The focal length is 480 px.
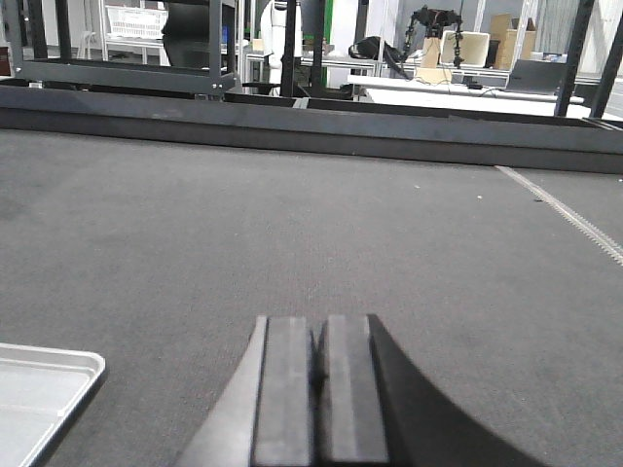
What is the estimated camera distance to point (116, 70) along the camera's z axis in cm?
156.2

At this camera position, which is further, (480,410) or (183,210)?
(183,210)

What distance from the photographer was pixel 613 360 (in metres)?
0.389

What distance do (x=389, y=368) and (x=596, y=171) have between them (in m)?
1.008

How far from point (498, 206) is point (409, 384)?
68.5cm

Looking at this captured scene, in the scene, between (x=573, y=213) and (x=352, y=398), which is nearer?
(x=352, y=398)

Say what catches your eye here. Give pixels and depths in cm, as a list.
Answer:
- tray (44,390): 31.2 cm

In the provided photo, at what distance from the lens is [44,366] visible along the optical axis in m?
0.335

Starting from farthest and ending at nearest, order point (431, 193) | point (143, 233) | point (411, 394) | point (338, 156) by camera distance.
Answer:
point (338, 156)
point (431, 193)
point (143, 233)
point (411, 394)

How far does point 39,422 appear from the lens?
28.7 cm

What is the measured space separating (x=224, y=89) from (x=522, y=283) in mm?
1303

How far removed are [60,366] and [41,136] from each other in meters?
0.697

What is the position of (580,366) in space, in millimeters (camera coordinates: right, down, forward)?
(213, 116, 380)

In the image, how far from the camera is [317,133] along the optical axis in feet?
3.054

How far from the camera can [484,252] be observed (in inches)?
22.39

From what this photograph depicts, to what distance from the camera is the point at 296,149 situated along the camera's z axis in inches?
36.99

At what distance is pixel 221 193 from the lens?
0.697 metres

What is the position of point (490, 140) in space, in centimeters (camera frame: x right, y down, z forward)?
(34.9, -15.1, 92.9)
